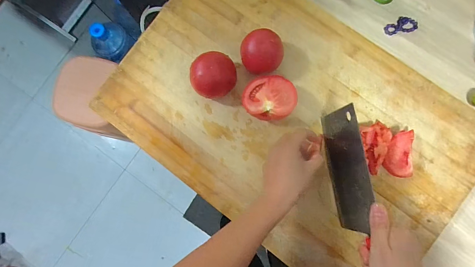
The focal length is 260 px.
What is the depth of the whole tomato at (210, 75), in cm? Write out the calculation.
Endpoints: (213, 51), (213, 99)
Real size ≈ 7.5 cm
Size in pixels = 99 − 51 = 48 px
Distance from the camera = focal length × real size / size in pixels = 260 × 7.5 / 48 = 40.6 cm
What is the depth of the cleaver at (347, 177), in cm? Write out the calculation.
Endpoints: (337, 109), (363, 233)
Real size ≈ 17.1 cm
Size in pixels = √((363 − 337)² + (233 − 109)²) = 127 px
Distance from the camera = focal length × real size / size in pixels = 260 × 17.1 / 127 = 35.0 cm
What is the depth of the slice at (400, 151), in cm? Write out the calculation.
Endpoints: (401, 130), (400, 178)
Real size ≈ 7.2 cm
Size in pixels = √((401 − 400)² + (178 − 130)²) = 48 px
Distance from the camera = focal length × real size / size in pixels = 260 × 7.2 / 48 = 39.0 cm
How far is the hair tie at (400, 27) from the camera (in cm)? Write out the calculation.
Endpoints: (383, 28), (417, 22)
Real size ≈ 5.9 cm
Size in pixels = √((417 − 383)² + (28 − 22)²) = 35 px
Distance from the camera = focal length × real size / size in pixels = 260 × 5.9 / 35 = 43.8 cm
